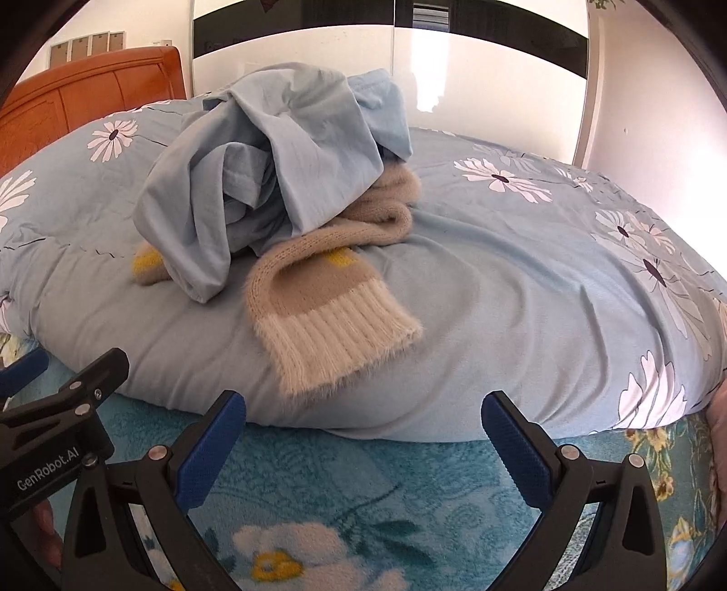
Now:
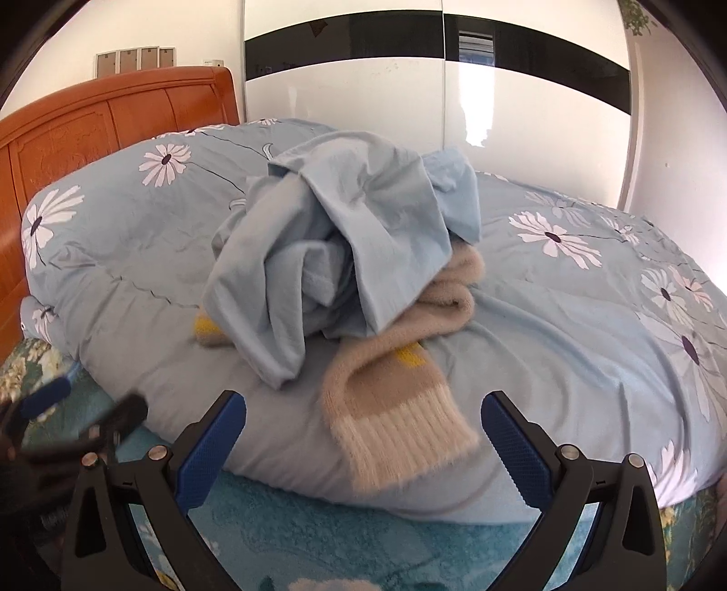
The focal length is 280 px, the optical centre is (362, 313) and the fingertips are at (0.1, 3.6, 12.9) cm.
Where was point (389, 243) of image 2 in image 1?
[313, 148]
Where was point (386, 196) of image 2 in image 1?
[311, 110]
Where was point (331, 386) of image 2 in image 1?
[255, 285]
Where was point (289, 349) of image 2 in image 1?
[214, 255]
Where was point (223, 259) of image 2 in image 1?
[153, 173]
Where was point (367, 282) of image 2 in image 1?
[289, 179]
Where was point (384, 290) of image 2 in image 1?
[309, 192]
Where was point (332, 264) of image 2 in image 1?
[254, 164]
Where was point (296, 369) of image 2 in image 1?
[222, 277]
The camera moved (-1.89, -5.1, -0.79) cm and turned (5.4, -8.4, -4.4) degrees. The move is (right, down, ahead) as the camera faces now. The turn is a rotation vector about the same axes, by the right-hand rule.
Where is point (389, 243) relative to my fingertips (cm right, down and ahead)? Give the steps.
In image 1: (313, 148)
Lens distortion: too large to triangulate
Depth by eye ≈ 18.5 cm
Right of the camera = (x - centre x) * depth / focal length = (389 - 362) * 18.5 / 280 = 1.8 cm
Down from the camera = (y - centre y) * depth / focal length = (243 - 313) * 18.5 / 280 = -4.6 cm
From the fingertips = (right, down, depth) - fingertips = (1.8, -4.6, 18.5) - (0.1, 3.6, 12.9) = (1.7, -8.2, 5.6) cm
Would closing now pinch that exact spot? no
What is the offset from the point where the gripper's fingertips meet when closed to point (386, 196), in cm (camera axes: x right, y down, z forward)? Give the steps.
In image 1: (311, 110)
Lens distortion: too large to triangulate
Depth by eye ≈ 18.3 cm
Right of the camera ≈ 1.7 cm
Down from the camera ≈ -8.2 cm
From the fingertips = (right, down, depth) - fingertips = (1.7, -8.2, 18.3) - (0.1, 3.6, 12.9) = (1.6, -11.8, 5.4) cm
Would closing now pinch that exact spot? no
